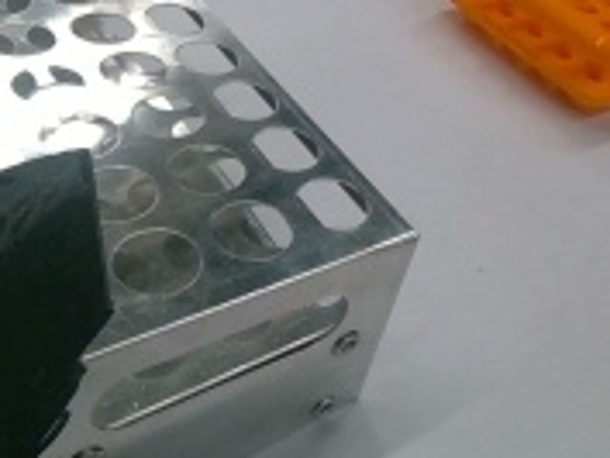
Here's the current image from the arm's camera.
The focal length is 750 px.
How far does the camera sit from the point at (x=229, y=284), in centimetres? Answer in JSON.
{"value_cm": 17}

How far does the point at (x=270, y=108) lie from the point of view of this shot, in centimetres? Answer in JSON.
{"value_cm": 22}

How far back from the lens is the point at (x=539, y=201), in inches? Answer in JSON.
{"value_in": 13}

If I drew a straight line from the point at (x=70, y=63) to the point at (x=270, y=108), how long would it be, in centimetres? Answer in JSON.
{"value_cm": 6}

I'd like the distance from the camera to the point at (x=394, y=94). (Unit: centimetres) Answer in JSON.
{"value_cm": 36}

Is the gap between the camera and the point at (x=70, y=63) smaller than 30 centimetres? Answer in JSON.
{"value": true}

